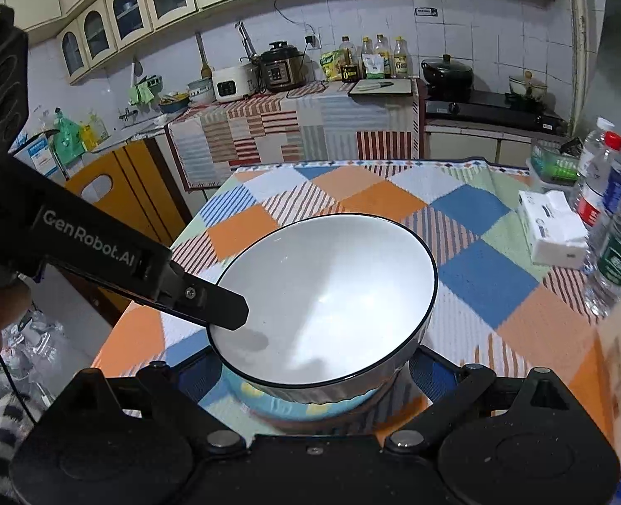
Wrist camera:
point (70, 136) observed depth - 173.1 cm.
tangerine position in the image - Not in this picture.
